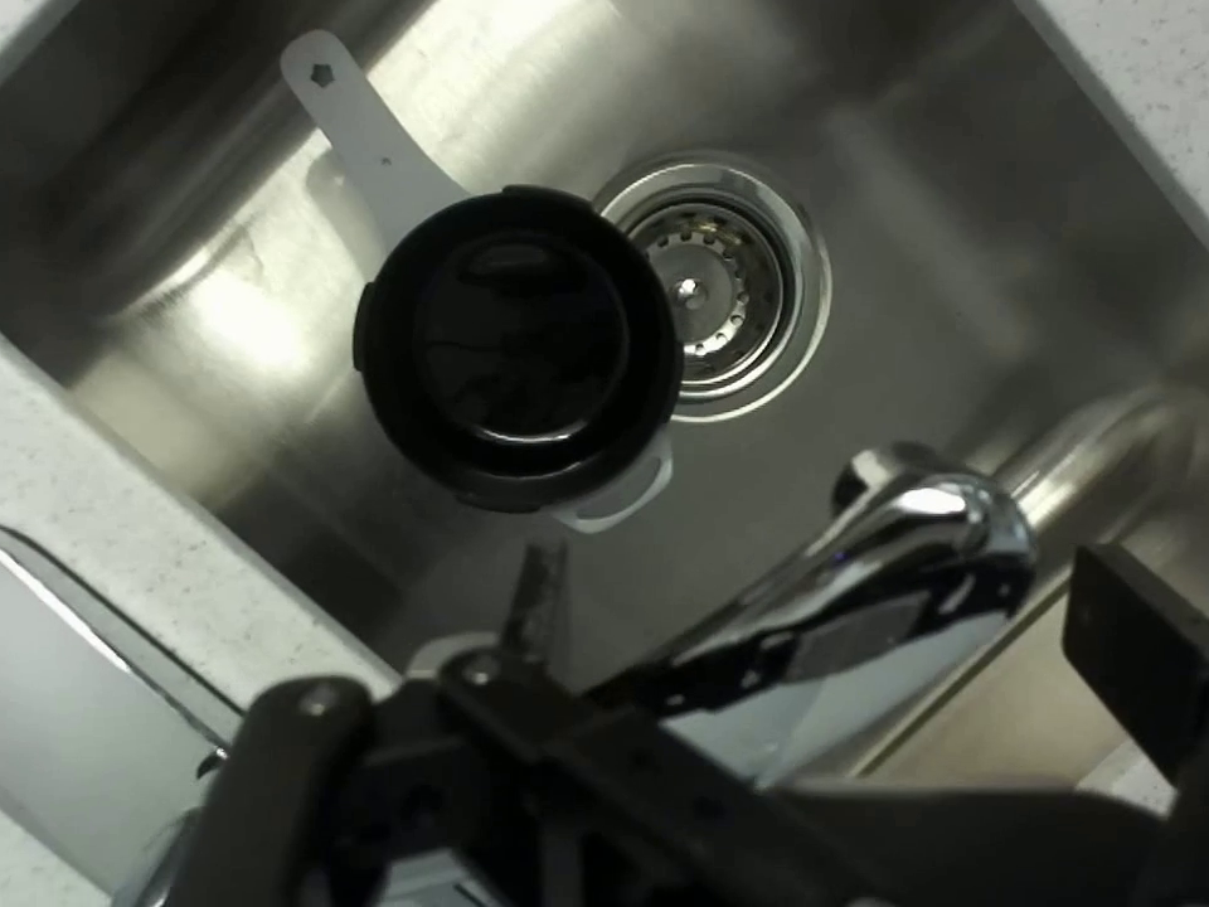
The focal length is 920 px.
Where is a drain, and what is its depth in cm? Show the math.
Location: (726, 237)
Edge pixels: (684, 157), (772, 397)
Apparent size = √((772 − 684)² + (397 − 157)²) = 256 px
Actual size ≈ 11.4 cm
Distance = focal length × actual size ÷ apparent size = 920 × 11.4 ÷ 256 = 41.0 cm
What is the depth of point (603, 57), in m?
0.39
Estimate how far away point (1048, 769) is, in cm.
35.0
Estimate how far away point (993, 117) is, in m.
0.37
